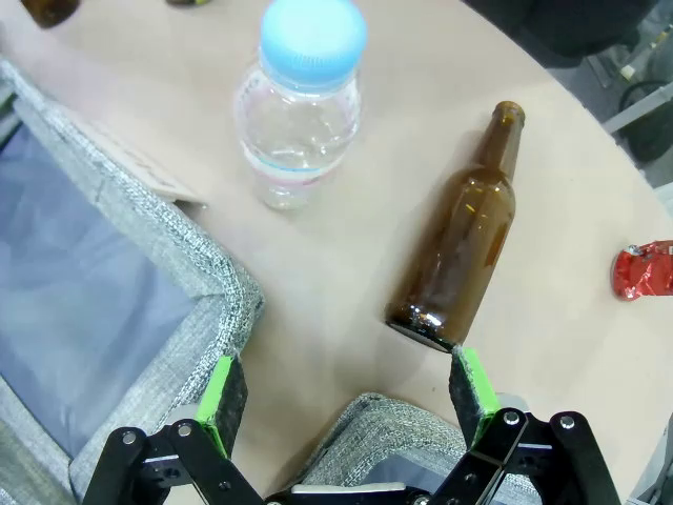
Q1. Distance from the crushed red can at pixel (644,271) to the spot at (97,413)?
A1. 442 mm.

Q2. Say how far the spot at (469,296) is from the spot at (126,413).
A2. 228 mm.

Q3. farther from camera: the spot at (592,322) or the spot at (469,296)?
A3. The spot at (592,322).

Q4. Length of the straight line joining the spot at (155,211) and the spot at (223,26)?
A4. 216 mm.

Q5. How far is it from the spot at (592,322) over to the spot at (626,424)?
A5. 128 mm.

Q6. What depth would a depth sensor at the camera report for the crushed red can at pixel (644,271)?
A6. 256 mm.

